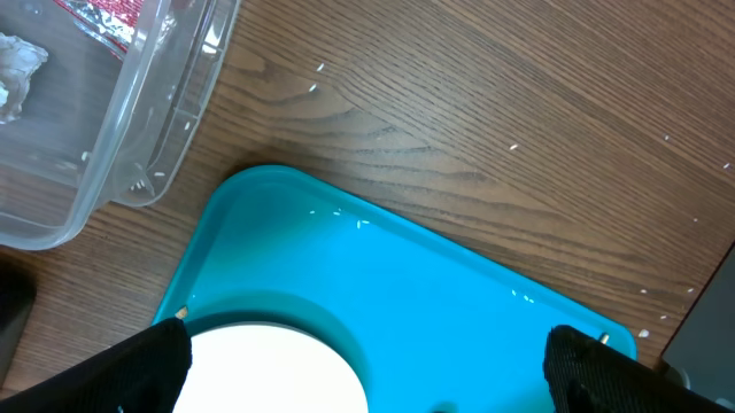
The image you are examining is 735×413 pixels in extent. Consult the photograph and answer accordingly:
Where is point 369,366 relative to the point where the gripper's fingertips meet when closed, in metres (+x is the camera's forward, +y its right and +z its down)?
(0.224, 0.001, 0.102)

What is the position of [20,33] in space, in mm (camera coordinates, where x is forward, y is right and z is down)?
(220, -207, -104)

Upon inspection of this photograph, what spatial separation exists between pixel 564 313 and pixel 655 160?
0.517 feet

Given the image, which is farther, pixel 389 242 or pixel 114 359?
pixel 389 242

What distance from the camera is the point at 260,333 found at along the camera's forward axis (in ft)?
0.920

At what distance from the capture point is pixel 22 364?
0.272m

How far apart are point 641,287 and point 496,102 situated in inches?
9.37

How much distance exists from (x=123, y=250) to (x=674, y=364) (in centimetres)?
51.0

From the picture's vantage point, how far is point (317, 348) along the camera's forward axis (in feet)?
0.950

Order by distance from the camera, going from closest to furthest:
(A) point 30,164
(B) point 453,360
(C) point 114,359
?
(C) point 114,359, (A) point 30,164, (B) point 453,360

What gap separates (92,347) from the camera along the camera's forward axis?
27.8cm

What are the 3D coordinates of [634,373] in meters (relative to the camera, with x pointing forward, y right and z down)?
(0.067, 0.048, 0.030)

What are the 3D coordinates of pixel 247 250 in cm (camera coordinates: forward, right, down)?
(27.7, -9.1, 3.1)

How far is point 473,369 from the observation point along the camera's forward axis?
33.9 centimetres

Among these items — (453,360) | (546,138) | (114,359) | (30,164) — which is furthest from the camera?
(453,360)

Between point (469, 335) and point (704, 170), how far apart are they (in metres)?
0.262

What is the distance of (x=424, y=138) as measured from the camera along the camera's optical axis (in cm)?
28.4

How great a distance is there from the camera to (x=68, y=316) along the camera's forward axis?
270mm

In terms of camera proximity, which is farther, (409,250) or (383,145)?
(409,250)

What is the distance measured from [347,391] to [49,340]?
0.225 metres

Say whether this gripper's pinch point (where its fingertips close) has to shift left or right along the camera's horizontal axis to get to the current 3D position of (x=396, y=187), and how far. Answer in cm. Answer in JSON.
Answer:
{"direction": "right", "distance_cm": 2.2}

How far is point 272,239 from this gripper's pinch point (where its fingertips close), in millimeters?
197

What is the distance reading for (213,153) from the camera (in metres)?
0.260

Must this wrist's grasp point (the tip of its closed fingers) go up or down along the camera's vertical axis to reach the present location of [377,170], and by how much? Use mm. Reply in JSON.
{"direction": "up", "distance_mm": 63}

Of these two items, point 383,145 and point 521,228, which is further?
point 521,228

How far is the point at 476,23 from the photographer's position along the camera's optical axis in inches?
10.64

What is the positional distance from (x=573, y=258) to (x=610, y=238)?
1.54 inches
